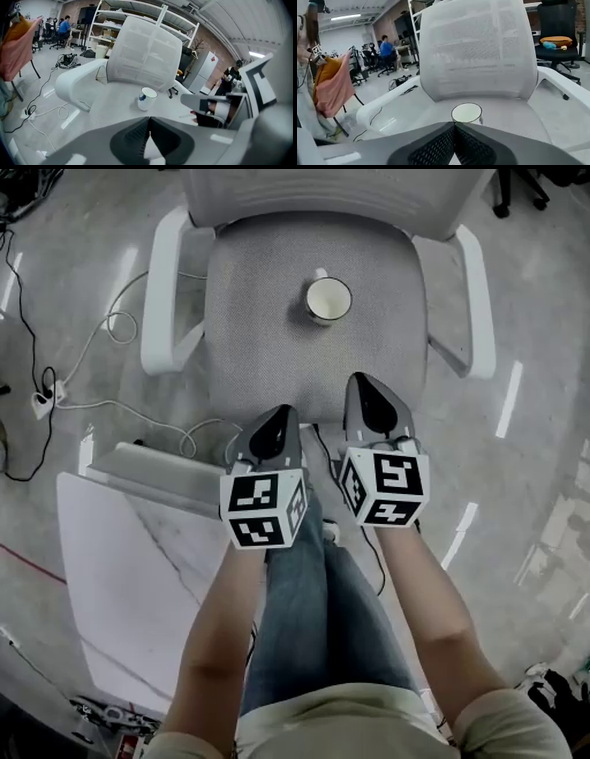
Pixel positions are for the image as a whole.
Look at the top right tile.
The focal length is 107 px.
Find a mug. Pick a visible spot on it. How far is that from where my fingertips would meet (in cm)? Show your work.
Where the fingertips would meet: at (448, 119), depth ≈ 10.7 cm
Mug: at (466, 114), depth ≈ 24.1 cm
Forward = object depth − fingertip depth = 24.1 − 10.7 = 13.4 cm
Right of the fingertips ≈ 3.5 cm
Down from the fingertips ≈ 5.4 cm
Straight-line distance = √(forward² + right² + down²) = √(13.4² + 3.5² + 5.4²) = 14.9 cm
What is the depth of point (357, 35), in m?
4.05
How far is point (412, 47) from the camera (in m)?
3.40
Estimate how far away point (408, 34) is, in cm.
302.7
